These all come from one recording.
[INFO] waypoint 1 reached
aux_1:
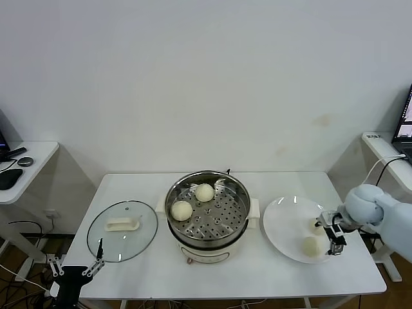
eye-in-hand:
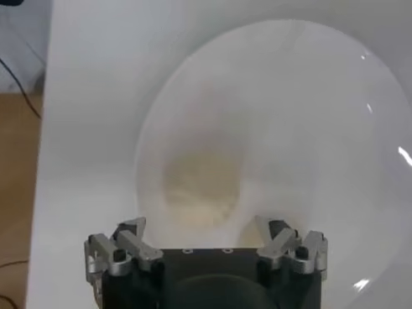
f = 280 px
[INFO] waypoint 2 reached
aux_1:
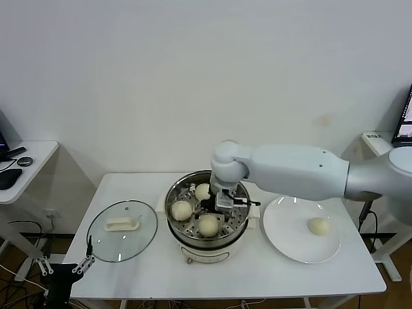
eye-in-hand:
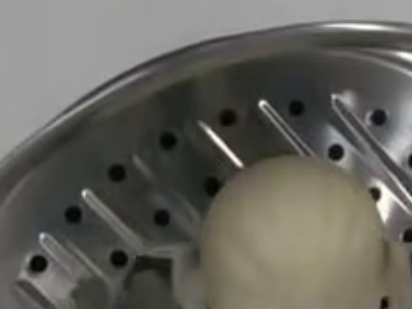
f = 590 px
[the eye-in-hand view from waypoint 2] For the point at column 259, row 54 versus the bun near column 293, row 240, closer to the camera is the point at column 259, row 54.
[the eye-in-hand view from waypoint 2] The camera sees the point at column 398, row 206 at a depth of 248 mm.
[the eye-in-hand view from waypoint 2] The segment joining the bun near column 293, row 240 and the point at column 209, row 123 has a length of 56 mm.
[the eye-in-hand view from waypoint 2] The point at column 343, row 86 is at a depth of 237 mm.
